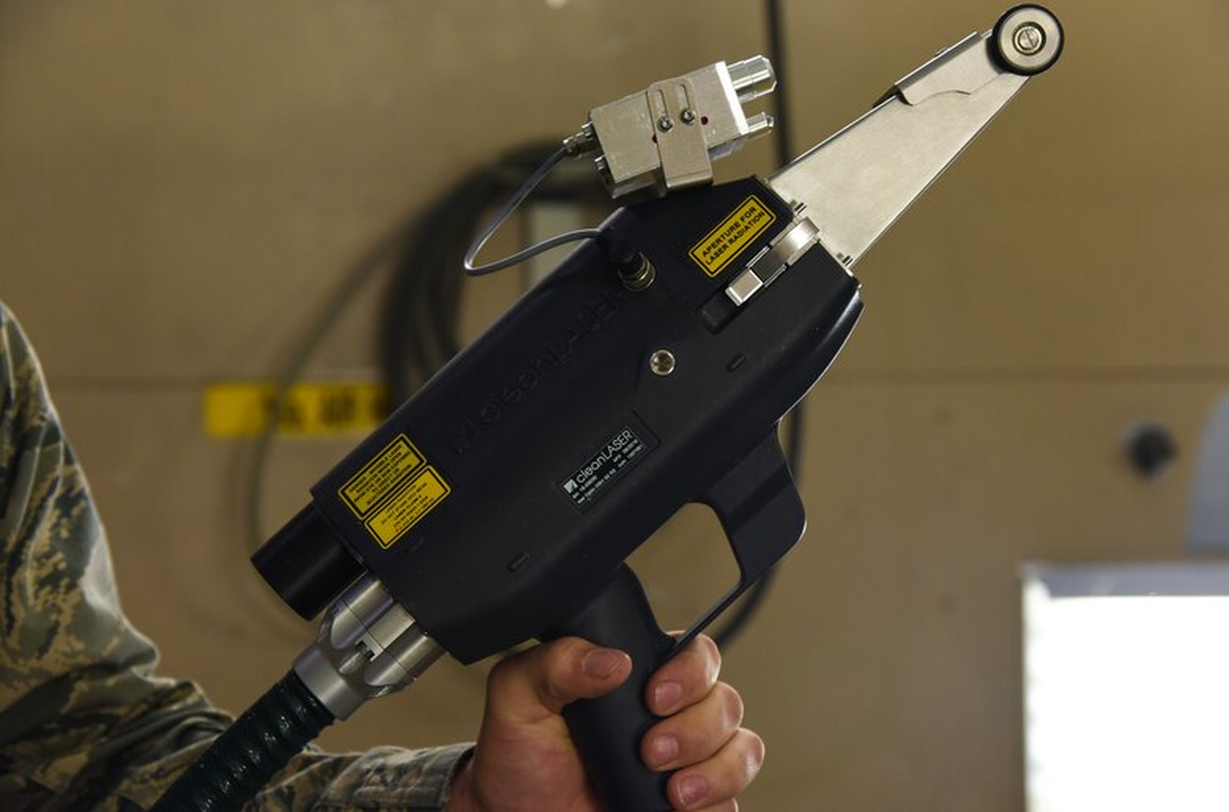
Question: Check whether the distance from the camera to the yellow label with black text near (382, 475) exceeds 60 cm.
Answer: yes

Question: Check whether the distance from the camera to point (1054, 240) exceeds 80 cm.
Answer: yes

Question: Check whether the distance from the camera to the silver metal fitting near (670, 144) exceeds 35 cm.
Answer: yes

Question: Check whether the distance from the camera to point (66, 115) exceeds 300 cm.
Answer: no

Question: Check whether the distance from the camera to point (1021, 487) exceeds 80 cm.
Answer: yes

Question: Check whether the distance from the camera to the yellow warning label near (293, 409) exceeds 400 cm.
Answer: no

